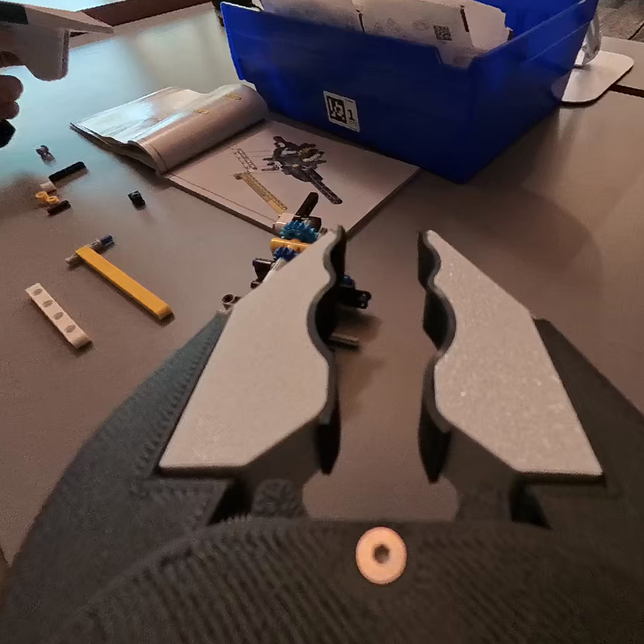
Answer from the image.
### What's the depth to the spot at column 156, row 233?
32.6 cm

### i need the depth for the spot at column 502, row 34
25.1 cm

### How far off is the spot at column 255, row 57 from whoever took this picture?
39.0 cm

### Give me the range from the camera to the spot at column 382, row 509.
18.1 cm

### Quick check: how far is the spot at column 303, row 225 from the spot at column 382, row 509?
13.4 cm

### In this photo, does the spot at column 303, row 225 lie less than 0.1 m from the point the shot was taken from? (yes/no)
no

